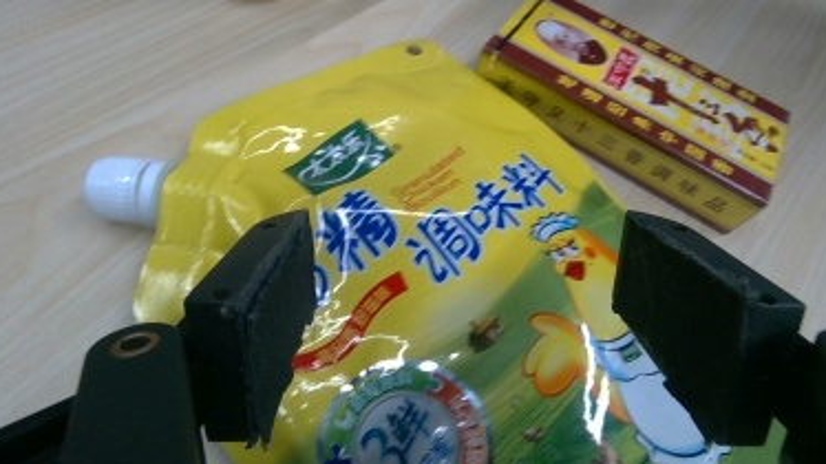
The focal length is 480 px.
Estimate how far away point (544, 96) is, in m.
0.191
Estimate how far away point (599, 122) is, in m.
0.186
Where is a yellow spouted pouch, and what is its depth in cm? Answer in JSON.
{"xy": [478, 372], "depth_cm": 12.8}
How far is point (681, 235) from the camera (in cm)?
8.7
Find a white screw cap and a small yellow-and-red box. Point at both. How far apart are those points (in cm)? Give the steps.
White screw cap: at (122, 184), depth ≈ 14.1 cm
Small yellow-and-red box: at (637, 104), depth ≈ 18.7 cm
Gap in the image plane ≈ 17.6 cm
Depth gap = 18.7 - 14.1 = 4.6 cm
Distance = sqrt(gap in the image plane^2 + depth gap^2) = sqrt(17.6^2 + 4.6^2) = 18.2 cm
